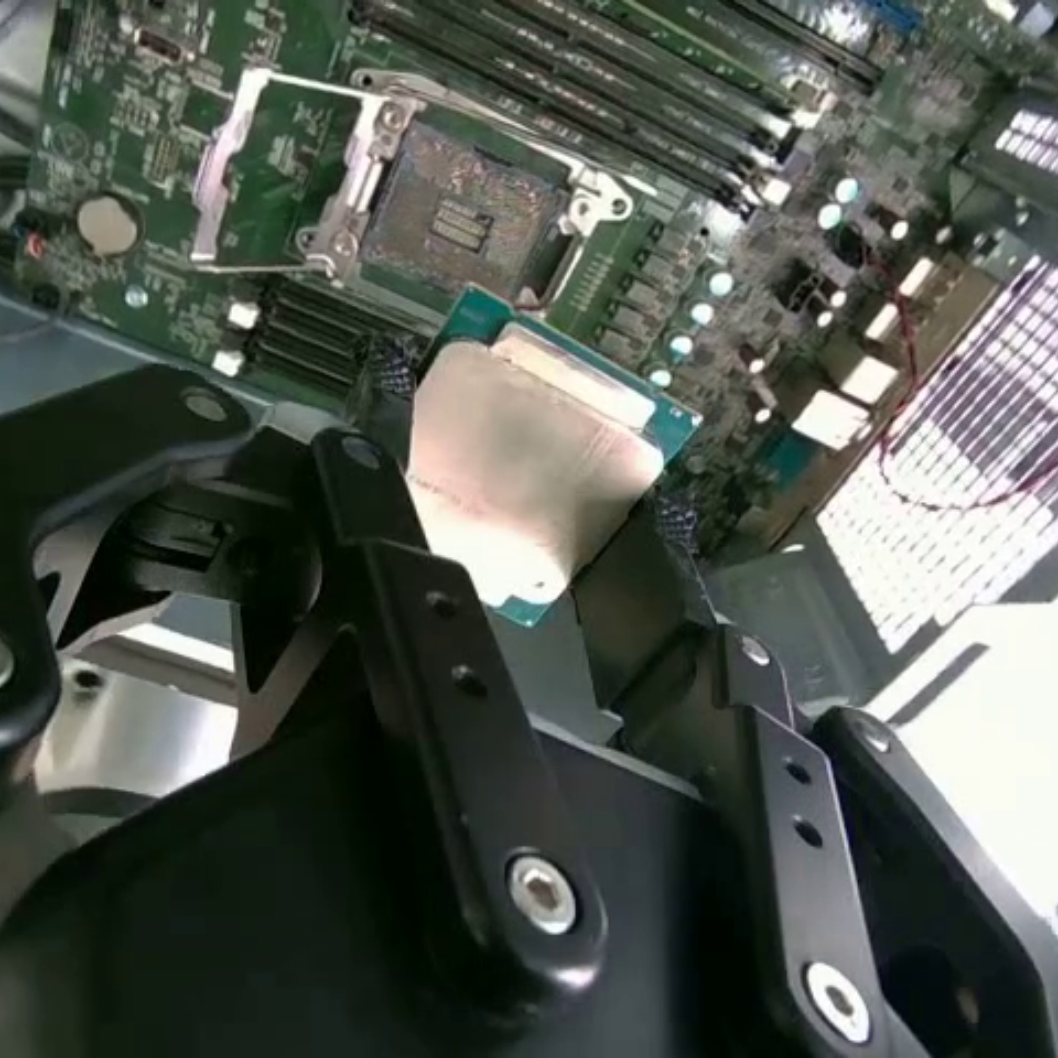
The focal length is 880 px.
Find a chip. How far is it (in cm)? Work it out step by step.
Position in the image: (463, 219)
Endpoints: (385, 190), (534, 251)
Size in pixels = √((534 − 385)² + (251 − 190)²) = 161 px
Real size ≈ 5.5 cm
Distance = focal length × real size ÷ size in pixels = 880 × 5.5 ÷ 161 = 30.1 cm
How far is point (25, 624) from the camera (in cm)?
6.6
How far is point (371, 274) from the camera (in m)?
0.315
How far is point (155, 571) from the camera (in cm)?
10.2
